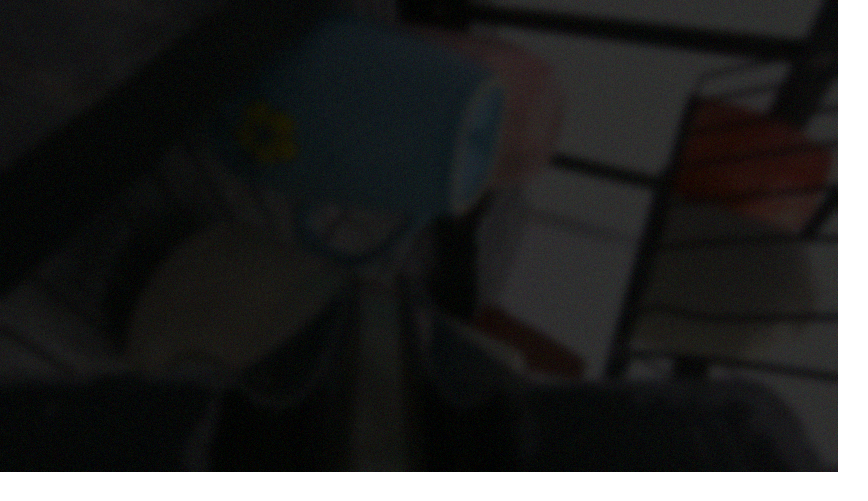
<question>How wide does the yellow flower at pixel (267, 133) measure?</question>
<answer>2.4cm</answer>
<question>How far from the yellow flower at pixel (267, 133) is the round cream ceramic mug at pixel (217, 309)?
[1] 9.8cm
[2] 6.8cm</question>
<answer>[2] 6.8cm</answer>
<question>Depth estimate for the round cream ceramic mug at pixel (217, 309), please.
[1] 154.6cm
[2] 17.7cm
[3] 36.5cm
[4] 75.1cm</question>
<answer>[2] 17.7cm</answer>
